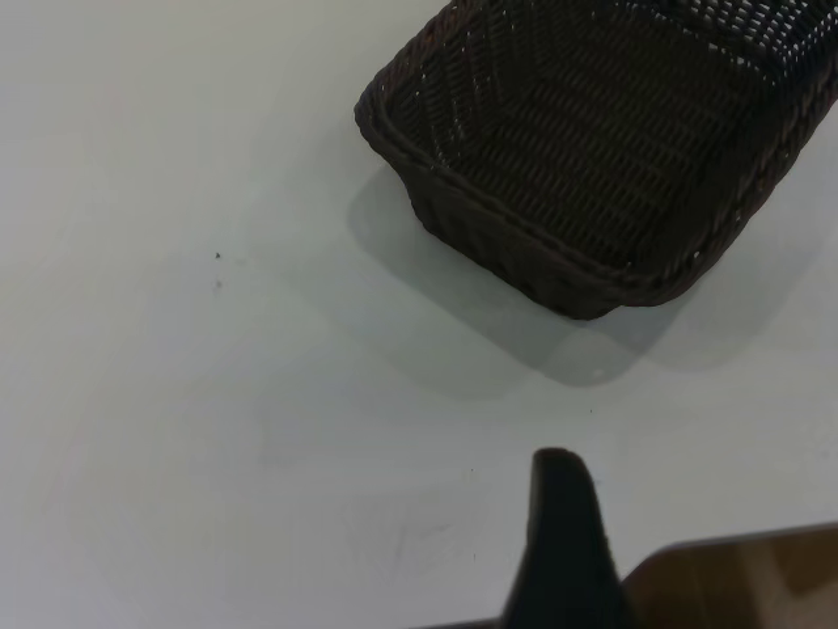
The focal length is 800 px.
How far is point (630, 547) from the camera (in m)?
0.417
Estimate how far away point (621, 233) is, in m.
0.494
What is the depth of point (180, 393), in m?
0.456
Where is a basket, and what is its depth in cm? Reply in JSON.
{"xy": [589, 144], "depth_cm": 52.6}
